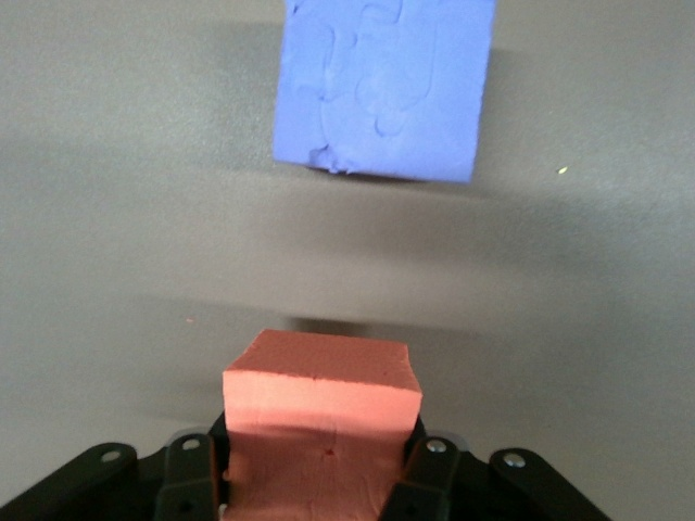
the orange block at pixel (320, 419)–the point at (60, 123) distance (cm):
17.6
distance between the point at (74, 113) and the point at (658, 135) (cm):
25.5
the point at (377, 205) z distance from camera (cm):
18.9
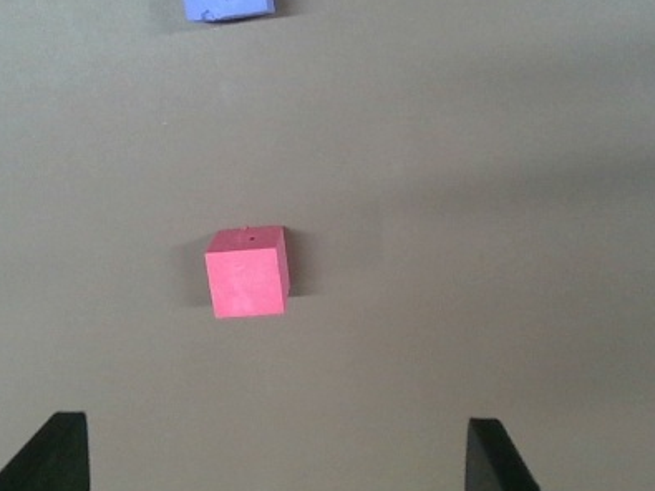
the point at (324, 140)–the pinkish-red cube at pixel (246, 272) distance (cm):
13.2
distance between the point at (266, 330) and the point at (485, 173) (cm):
24.9
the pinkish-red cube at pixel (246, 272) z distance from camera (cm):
53.5
